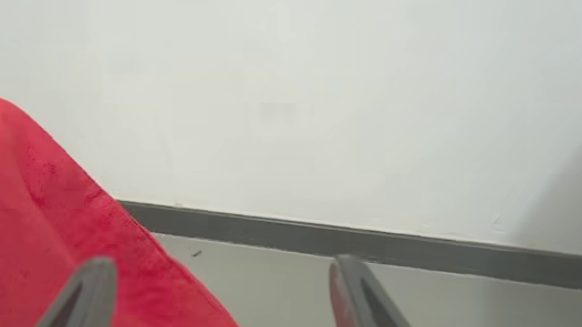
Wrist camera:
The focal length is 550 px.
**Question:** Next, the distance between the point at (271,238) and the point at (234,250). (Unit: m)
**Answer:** 0.063

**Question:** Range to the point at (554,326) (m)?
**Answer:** 0.596

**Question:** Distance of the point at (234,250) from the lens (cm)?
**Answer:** 75.2

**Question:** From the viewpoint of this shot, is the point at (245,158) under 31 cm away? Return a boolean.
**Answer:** false

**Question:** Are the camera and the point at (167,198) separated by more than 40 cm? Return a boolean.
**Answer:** true

